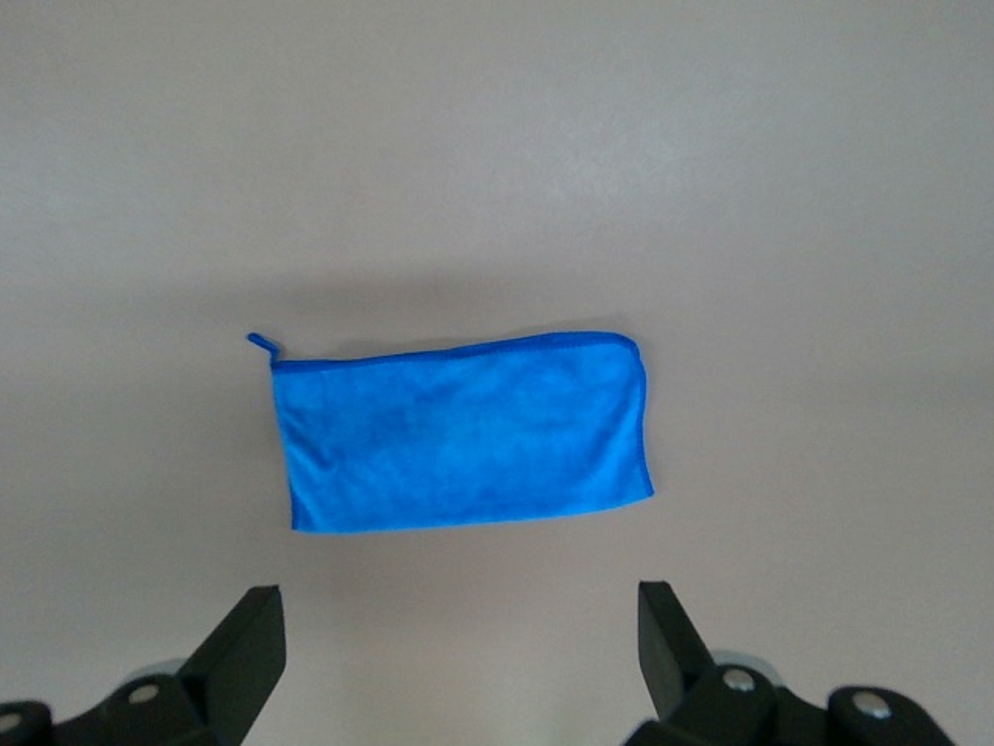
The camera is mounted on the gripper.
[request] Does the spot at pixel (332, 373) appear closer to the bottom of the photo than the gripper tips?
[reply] No.
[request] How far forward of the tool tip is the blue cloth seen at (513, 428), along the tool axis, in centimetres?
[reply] 32 centimetres.
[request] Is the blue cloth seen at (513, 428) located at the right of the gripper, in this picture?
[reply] Yes.
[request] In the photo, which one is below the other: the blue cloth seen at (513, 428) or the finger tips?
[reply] The finger tips.
